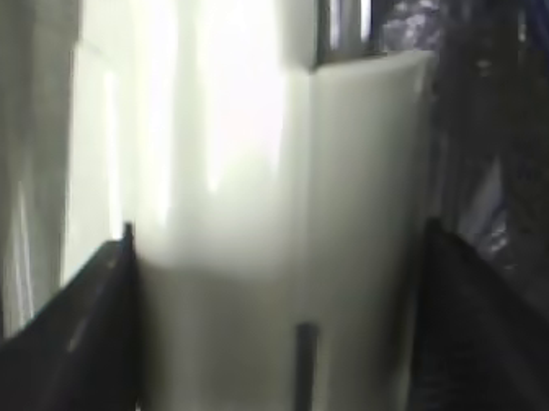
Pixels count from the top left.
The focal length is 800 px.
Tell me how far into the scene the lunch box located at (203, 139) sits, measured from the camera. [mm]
95mm
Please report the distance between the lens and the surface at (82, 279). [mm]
104mm
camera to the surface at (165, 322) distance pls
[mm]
103mm
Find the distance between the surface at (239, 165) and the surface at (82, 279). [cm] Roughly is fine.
3cm
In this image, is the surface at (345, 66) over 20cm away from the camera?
No
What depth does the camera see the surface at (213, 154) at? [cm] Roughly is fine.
9cm
